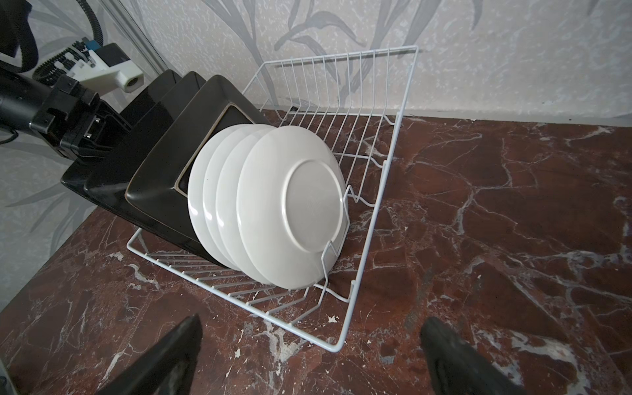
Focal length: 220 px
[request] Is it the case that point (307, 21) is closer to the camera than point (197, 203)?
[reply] No
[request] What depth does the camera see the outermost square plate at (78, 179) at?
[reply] Around 26.6 centimeters.
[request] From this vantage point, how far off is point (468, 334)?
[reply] The depth is 25.8 centimeters.
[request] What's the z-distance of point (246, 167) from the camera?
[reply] About 23.9 centimeters.
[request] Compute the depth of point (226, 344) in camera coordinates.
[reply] It's 32.8 centimeters away.
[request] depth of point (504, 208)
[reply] About 31.8 centimeters from the camera.
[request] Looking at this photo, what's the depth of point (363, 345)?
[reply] 28.1 centimeters from the camera.
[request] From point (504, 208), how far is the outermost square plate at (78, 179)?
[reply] Around 56.0 centimeters, point to point.
